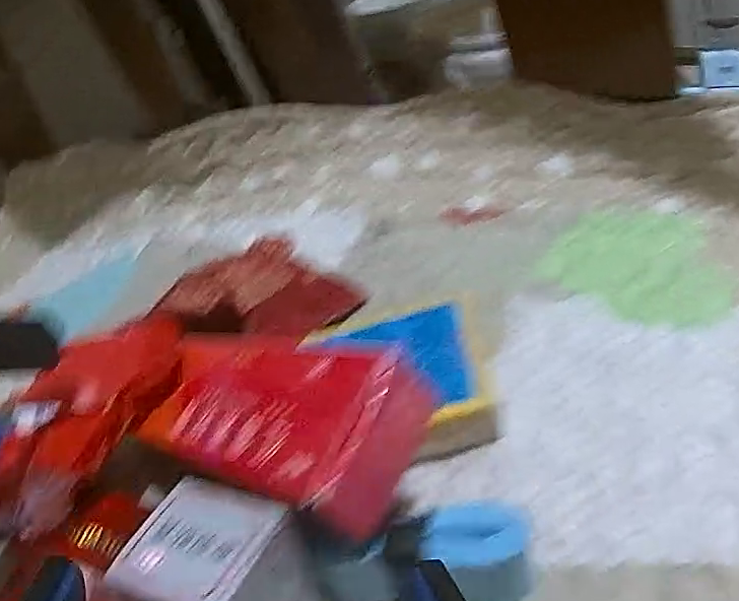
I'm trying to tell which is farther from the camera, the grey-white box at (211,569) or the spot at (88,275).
the spot at (88,275)
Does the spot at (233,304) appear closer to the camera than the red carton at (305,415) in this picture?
no
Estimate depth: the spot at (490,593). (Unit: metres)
0.141 m
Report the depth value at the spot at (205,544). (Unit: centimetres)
13.3 cm
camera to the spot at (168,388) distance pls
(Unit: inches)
7.5 in
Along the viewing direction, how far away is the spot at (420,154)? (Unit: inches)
13.6 in
